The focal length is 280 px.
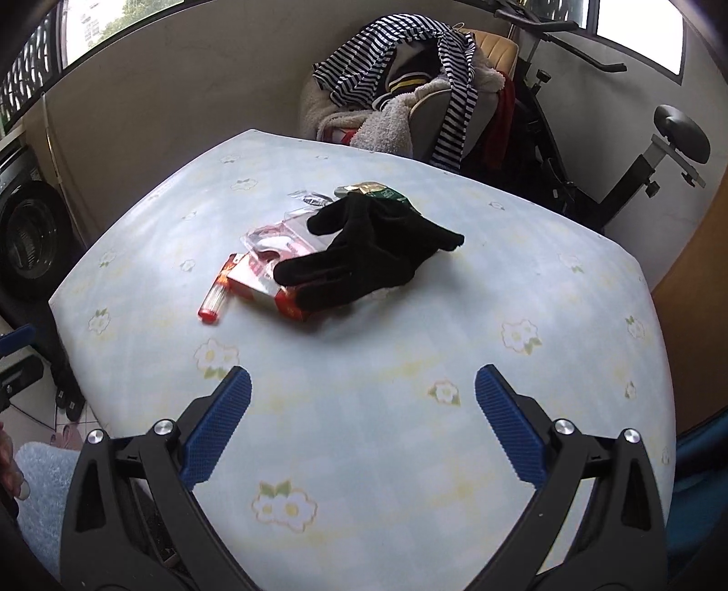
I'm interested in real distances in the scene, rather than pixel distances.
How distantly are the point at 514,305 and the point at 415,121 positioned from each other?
1.538 ft

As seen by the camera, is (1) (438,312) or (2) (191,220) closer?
(1) (438,312)

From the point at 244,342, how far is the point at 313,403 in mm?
83

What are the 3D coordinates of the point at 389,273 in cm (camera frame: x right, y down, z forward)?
(2.2, -1.6, 25.2)

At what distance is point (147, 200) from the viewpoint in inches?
15.10

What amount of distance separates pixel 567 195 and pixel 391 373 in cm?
70.2

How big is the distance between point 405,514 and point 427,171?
0.460 meters

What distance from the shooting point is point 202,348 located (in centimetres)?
22.0

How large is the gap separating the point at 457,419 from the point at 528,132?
99.1cm

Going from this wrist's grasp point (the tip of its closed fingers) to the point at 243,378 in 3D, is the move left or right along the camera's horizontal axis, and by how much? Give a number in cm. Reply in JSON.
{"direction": "left", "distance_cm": 5.1}

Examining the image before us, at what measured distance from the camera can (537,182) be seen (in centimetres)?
70.5

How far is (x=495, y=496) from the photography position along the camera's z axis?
145mm

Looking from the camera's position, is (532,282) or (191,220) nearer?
(532,282)

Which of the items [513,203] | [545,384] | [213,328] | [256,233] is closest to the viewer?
[545,384]

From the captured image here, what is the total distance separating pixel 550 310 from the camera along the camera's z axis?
25.1cm

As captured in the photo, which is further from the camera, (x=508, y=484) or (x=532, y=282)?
(x=532, y=282)

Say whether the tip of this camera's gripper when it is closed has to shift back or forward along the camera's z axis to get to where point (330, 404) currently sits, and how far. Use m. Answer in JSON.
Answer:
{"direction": "forward", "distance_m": 0.067}

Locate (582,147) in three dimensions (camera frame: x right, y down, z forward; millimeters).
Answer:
(865, -571, 744)

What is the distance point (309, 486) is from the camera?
156 mm

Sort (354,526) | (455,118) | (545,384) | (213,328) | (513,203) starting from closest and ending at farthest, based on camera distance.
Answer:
(354,526) → (545,384) → (213,328) → (513,203) → (455,118)

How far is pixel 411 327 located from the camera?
0.240 meters

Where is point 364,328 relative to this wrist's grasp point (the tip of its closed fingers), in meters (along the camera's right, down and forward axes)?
(-0.001, -0.005, 0.110)

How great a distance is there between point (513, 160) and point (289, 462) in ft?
3.397

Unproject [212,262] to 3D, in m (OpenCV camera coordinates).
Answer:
(-0.173, -0.033, 0.286)

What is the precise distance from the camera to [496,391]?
90mm

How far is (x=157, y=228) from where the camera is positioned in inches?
13.06

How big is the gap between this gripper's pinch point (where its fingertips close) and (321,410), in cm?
8.8
